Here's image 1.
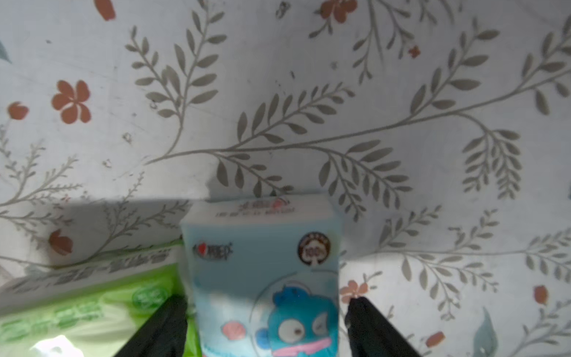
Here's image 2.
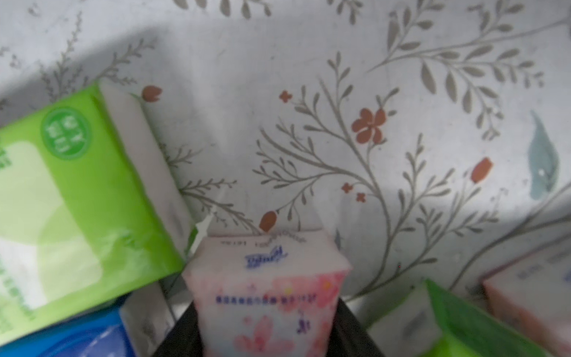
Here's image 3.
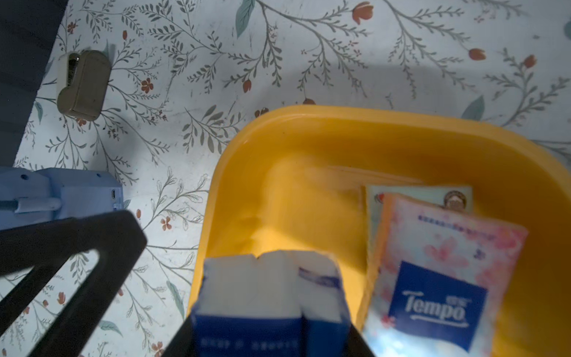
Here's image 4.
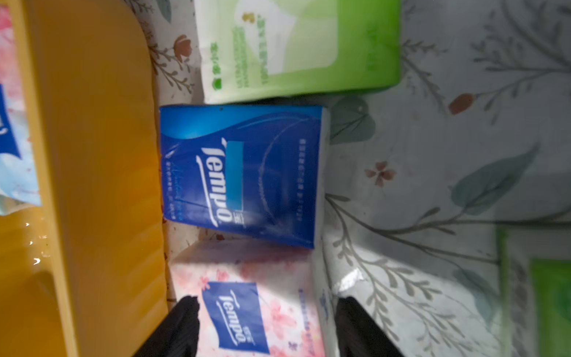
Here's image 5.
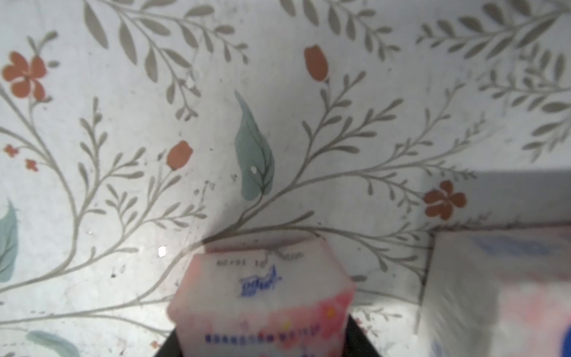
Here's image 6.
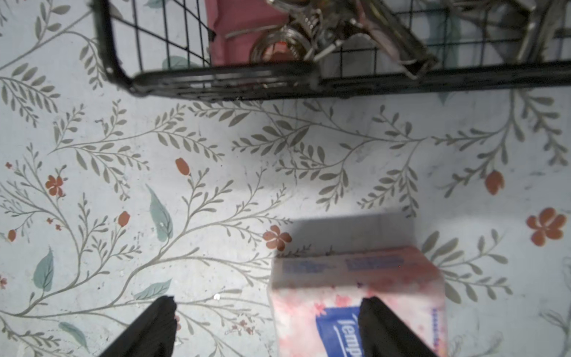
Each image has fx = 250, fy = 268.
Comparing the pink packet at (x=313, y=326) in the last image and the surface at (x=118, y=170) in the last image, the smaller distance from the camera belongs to the pink packet at (x=313, y=326) in the last image.
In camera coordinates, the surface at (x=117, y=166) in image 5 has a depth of 8.2 cm.
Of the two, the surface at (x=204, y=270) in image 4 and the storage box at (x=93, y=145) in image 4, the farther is the surface at (x=204, y=270) in image 4.
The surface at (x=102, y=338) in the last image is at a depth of 16.9 cm.
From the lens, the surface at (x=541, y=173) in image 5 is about 9.9 cm away.
